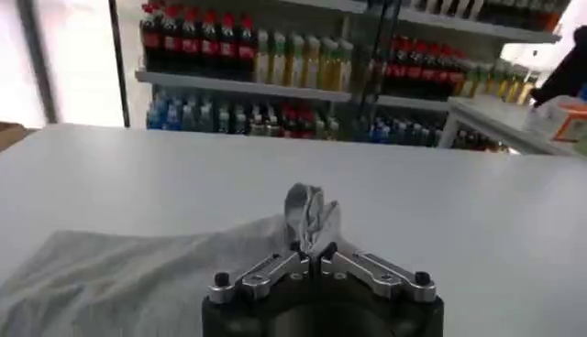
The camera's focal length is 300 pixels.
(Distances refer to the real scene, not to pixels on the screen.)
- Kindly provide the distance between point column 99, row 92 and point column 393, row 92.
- 1.65 metres.
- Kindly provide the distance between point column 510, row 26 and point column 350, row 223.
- 1.56 metres.
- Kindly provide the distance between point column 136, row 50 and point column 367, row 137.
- 1.09 metres.
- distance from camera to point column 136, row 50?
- 1.25 metres.
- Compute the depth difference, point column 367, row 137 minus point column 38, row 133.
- 1.00 metres.
